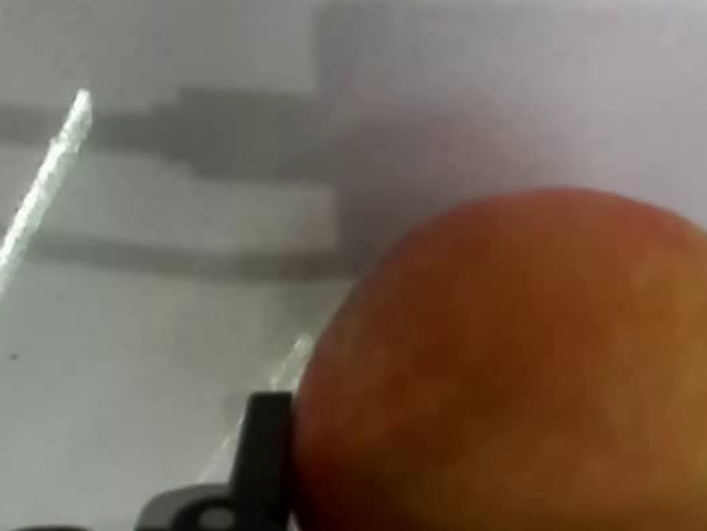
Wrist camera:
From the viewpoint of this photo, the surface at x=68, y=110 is 6.3 in away.
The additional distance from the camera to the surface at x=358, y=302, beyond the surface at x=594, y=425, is 0.9 in.
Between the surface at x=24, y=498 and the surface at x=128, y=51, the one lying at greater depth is the surface at x=24, y=498.
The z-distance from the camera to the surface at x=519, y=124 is 6.7 in.
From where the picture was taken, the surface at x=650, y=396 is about 4.6 in away.
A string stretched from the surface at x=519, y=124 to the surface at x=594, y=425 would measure 2.8 in.
